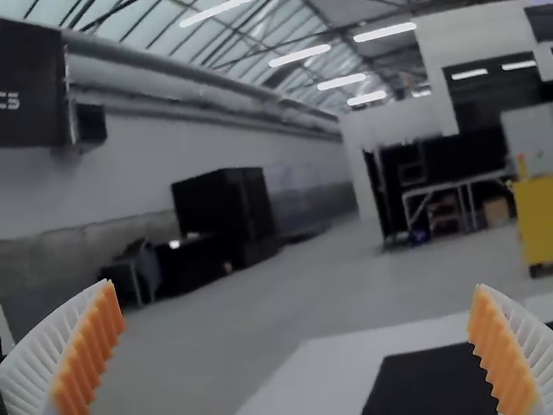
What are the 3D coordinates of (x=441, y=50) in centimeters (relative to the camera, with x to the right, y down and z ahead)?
(155.6, -178.9, 467.1)

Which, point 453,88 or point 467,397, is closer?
point 467,397

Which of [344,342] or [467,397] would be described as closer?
[467,397]

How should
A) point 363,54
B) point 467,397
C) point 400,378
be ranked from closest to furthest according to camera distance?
point 467,397, point 400,378, point 363,54

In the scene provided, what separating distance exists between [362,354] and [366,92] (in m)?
5.870

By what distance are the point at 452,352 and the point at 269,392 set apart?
36.8cm

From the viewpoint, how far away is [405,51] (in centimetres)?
597.4

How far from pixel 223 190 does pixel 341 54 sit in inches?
109.08

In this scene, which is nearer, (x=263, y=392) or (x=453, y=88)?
(x=263, y=392)

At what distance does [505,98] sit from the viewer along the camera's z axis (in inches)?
177.77

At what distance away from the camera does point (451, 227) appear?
532.0 centimetres

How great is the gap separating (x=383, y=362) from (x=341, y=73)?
5.916 meters

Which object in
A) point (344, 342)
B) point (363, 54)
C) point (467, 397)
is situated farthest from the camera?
point (363, 54)

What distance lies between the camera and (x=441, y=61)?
4.720m

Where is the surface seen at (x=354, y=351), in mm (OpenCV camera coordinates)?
(126, 300, 1020)

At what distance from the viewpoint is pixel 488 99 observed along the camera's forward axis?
182.14 inches

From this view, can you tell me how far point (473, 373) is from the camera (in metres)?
0.720

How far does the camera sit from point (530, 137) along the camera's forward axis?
4.331m

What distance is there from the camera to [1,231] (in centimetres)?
245.6

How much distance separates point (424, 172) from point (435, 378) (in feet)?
15.522

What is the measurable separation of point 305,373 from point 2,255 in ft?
7.860

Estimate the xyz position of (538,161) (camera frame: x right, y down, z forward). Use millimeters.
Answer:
(2496, -569, 4339)

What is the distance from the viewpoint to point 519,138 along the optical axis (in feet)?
14.409
